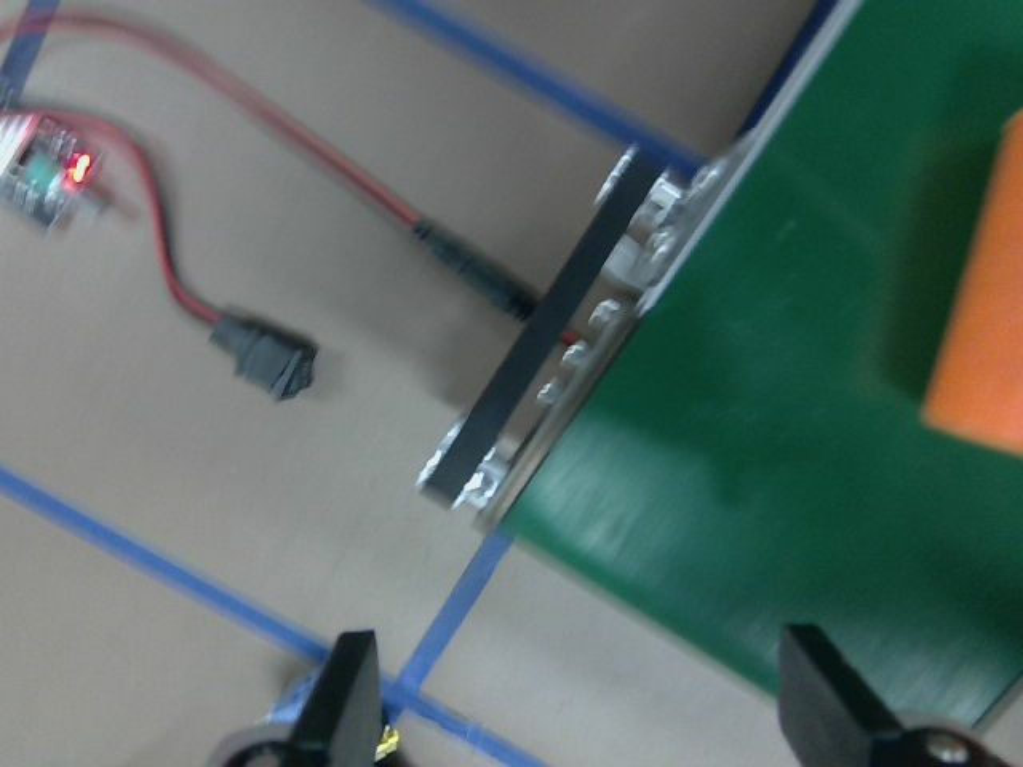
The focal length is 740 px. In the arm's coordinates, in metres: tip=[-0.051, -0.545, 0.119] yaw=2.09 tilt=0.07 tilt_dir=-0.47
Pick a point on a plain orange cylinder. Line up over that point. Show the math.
Plain orange cylinder: at (975, 395)
Spot straight below the gripper: (571, 553)
Error right in the image ≈ 0.107 m
Error up in the image ≈ 0.046 m
Image right, in the arm's axes = (cos(yaw), sin(yaw)) = (cos(2.09), sin(2.09)) = (-0.496, 0.868)
Image up, in the arm's axes = (-sin(yaw), cos(yaw)) = (-0.868, -0.496)
Move = error right · image right + error up · image up = 0.107 · (-0.496, 0.868) + 0.046 · (-0.868, -0.496) = (-0.093, 0.070) m
New position = tip + move = (-0.051, -0.545) + (-0.093, 0.070) = (-0.144, -0.475) m
Distance to move = √((-0.093)² + 0.070²) = 0.116 m
Lined up before moving (within 0.02 m)? 0.116 ≥ 0.02, so no
